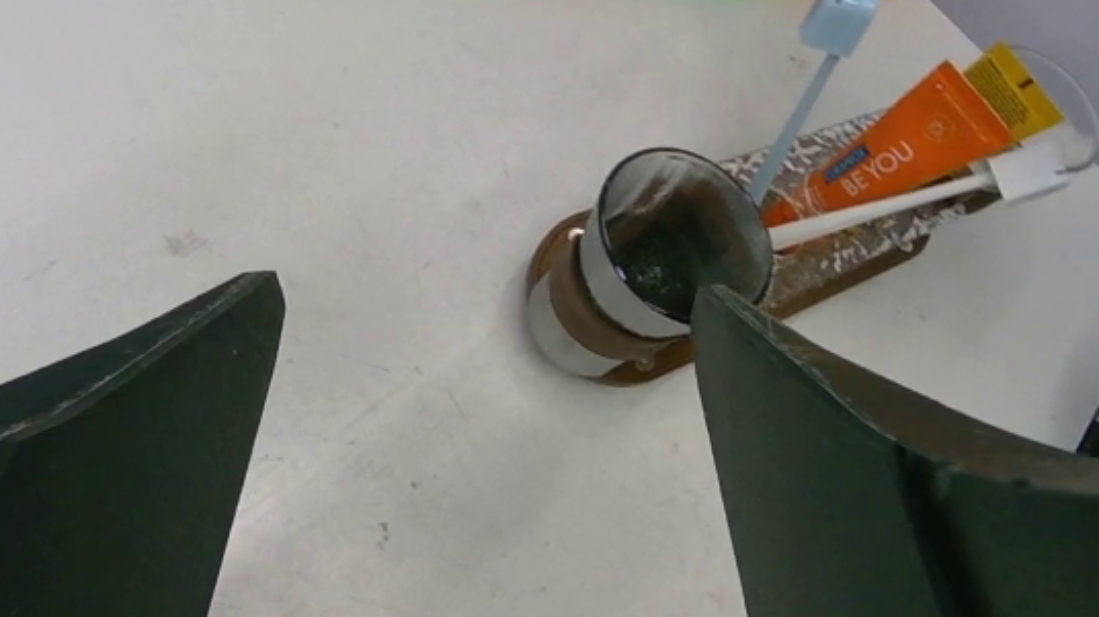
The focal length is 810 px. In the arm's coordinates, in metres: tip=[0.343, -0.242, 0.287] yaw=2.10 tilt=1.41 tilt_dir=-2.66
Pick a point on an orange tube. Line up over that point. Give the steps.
Orange tube: pixel (940, 128)
Spot straight below the gripper: (325, 511)
Error right in the image: about 0.240 m
Error up in the image: about 0.157 m
Image right, in the arm's axes = (cos(yaw), sin(yaw)) = (cos(2.10), sin(2.10)) = (-0.505, 0.863)
Image up, in the arm's axes = (-sin(yaw), cos(yaw)) = (-0.863, -0.505)
Move = error right * image right + error up * image up = 0.240 * (-0.505, 0.863) + 0.157 * (-0.863, -0.505) = (-0.257, 0.128) m
New position = tip + move = (0.343, -0.242) + (-0.257, 0.128) = (0.086, -0.114) m
Length of the move = sqrt((-0.257)^2 + 0.128^2) = 0.287 m
Lined up to begin with (within 0.02 m)? 0.287 >= 0.02, so no
